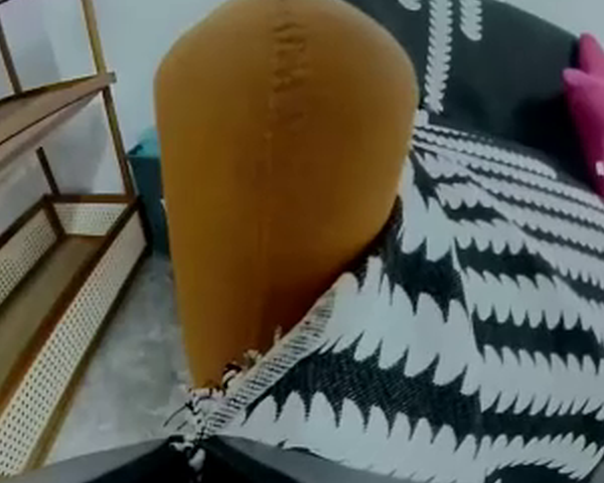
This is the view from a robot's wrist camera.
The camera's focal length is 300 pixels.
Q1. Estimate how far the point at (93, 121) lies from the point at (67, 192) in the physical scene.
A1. 235 millimetres

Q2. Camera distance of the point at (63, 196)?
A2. 642 millimetres

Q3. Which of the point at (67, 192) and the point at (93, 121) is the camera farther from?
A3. The point at (67, 192)

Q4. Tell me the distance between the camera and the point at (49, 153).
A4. 602 millimetres

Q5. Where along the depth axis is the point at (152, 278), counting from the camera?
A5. 738 millimetres

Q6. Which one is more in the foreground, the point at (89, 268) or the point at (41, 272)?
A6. The point at (89, 268)

